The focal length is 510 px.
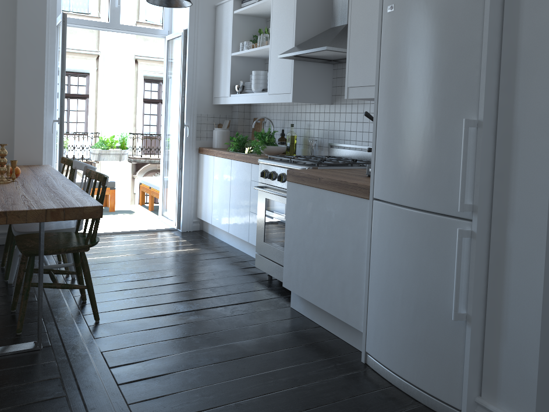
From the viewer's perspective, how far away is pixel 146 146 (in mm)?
12797

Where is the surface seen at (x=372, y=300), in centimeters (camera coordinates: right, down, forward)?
(47, 45, 254)

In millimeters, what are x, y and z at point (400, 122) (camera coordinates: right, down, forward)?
(566, -376, 2282)

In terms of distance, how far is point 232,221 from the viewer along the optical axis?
184 inches

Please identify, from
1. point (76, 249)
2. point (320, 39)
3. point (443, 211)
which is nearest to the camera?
point (443, 211)

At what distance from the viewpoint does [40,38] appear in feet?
13.9

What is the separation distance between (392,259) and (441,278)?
279 millimetres

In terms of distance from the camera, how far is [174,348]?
2702mm

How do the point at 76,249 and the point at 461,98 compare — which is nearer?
the point at 461,98

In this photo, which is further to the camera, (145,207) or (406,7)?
(145,207)

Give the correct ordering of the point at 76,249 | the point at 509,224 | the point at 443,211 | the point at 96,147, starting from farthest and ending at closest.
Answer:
the point at 96,147
the point at 76,249
the point at 443,211
the point at 509,224

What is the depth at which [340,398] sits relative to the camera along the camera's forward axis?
90.9 inches

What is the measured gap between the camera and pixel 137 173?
43.8 feet

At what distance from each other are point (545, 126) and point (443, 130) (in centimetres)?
39

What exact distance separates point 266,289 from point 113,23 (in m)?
3.28

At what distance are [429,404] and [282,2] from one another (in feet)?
10.1

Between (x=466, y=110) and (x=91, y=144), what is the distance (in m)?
12.0

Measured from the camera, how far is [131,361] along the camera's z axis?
8.36ft

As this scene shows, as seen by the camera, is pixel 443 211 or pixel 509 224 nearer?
pixel 509 224

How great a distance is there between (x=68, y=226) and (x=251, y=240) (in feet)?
5.07

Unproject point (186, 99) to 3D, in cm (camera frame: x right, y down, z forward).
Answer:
(-90, -108, 514)

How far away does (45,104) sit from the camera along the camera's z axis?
4.49 metres

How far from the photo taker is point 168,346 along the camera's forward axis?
107 inches
